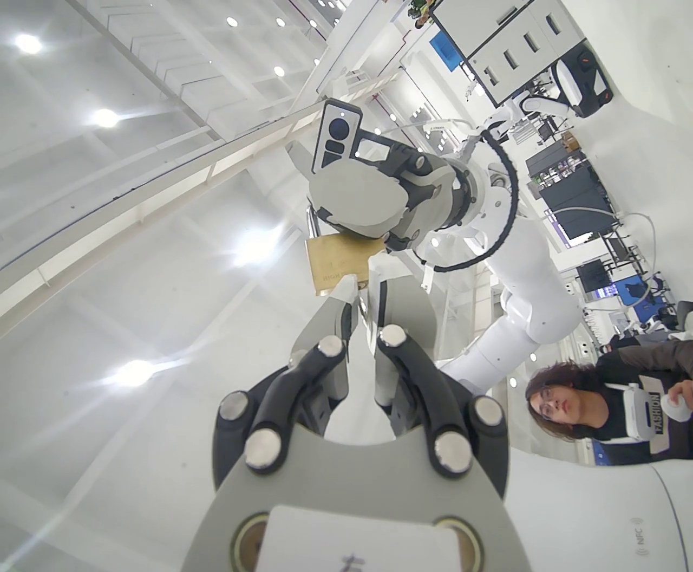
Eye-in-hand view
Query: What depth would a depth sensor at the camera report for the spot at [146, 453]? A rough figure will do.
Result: roughly 2.0m
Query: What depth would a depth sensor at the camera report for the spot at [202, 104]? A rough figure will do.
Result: roughly 3.3m
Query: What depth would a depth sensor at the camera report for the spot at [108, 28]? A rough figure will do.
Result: roughly 2.8m
